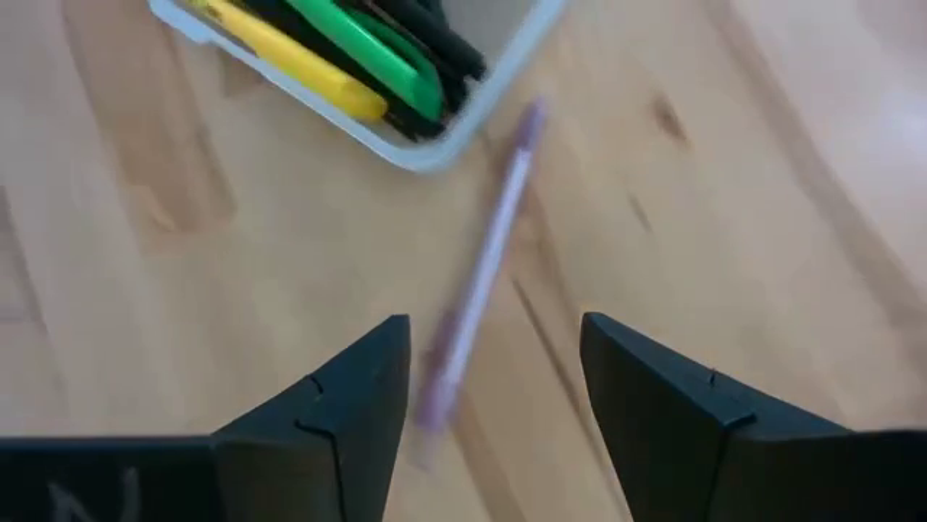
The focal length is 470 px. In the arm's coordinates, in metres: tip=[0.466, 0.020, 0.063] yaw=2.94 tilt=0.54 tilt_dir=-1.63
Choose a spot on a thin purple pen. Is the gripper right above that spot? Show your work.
Thin purple pen: at (452, 348)
Where the gripper would land: (505, 342)
Error right in the image ≈ -0.020 m
Error up in the image ≈ -0.003 m
Image right, in the arm's axes = (cos(yaw), sin(yaw)) = (cos(2.94), sin(2.94)) = (-0.980, 0.200)
Image up, in the arm's axes = (-sin(yaw), cos(yaw)) = (-0.200, -0.980)
Move = error right * image right + error up * image up = -0.020 * (-0.980, 0.200) + (-0.003) * (-0.200, -0.980) = (0.020, -0.001) m
Goal = tip + move = (0.466, 0.020) + (0.020, -0.001) = (0.486, 0.019) m
Distance to move = sqrt(0.020^2 + (-0.001)^2) = 0.02002 m
Lined up (within 0.02 m)? 0.02002 >= 0.02, so no
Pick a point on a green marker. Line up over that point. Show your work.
Green marker: at (413, 84)
Where the gripper would land: (505, 342)
Error right in the image ≈ -0.033 m
Error up in the image ≈ 0.093 m
Image right, in the arm's axes = (cos(yaw), sin(yaw)) = (cos(2.94), sin(2.94)) = (-0.980, 0.200)
Image up, in the arm's axes = (-sin(yaw), cos(yaw)) = (-0.200, -0.980)
Move = error right * image right + error up * image up = -0.033 * (-0.980, 0.200) + 0.093 * (-0.200, -0.980) = (0.014, -0.098) m
Goal = tip + move = (0.466, 0.020) + (0.014, -0.098) = (0.480, -0.078) m
Distance to move = sqrt(0.014^2 + (-0.098)^2) = 0.099 m
Lined up before the move (within 0.02 m)? 0.099 >= 0.02, so no
